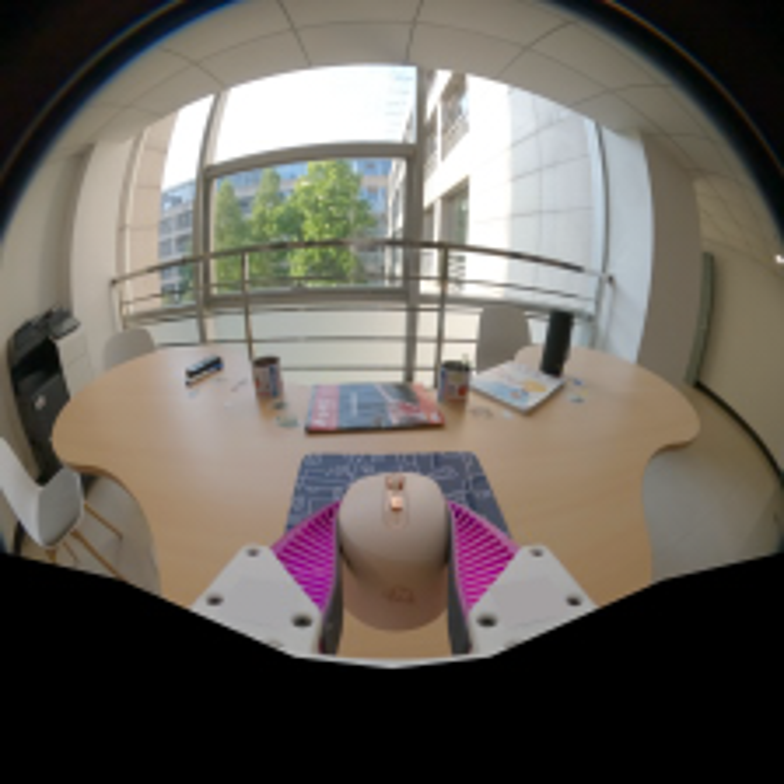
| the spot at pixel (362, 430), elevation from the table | 0 millimeters |
